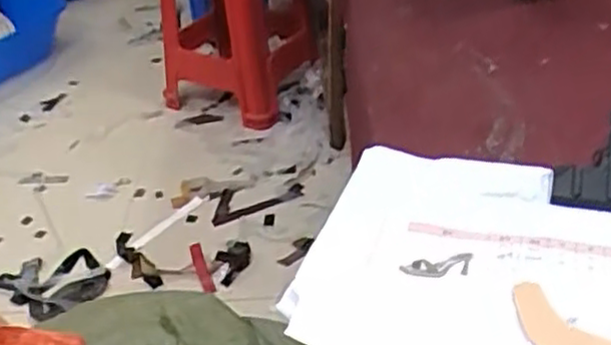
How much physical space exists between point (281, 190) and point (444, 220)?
1.196m

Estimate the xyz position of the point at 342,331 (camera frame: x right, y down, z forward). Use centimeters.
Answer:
(2.3, 10.1, 46.0)

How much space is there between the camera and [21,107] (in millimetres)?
2050

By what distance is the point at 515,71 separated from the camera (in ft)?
2.393

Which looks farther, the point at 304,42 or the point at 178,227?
the point at 304,42

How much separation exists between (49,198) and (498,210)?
151.2 cm

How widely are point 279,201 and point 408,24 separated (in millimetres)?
916

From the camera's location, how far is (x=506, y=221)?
0.531 m

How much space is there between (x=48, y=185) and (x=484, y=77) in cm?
138.4

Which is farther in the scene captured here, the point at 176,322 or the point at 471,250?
the point at 176,322

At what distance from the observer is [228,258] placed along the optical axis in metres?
1.521

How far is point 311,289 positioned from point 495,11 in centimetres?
47.7

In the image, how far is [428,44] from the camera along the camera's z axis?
76.5cm

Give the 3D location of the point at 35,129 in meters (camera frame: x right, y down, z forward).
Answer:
(-0.720, -0.113, 1.966)

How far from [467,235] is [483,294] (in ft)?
0.217

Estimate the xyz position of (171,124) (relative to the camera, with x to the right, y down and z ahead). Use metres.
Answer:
(-0.365, -0.130, 2.003)

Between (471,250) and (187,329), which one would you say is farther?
(187,329)

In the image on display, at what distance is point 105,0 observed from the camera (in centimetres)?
249.9

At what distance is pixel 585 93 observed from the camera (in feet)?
2.248

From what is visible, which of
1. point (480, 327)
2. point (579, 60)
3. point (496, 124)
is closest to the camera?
point (480, 327)

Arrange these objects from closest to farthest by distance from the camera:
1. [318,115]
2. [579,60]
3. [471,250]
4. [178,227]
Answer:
[471,250] → [579,60] → [178,227] → [318,115]

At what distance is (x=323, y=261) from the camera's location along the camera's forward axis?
1.681 ft

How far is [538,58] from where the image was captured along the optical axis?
0.751m
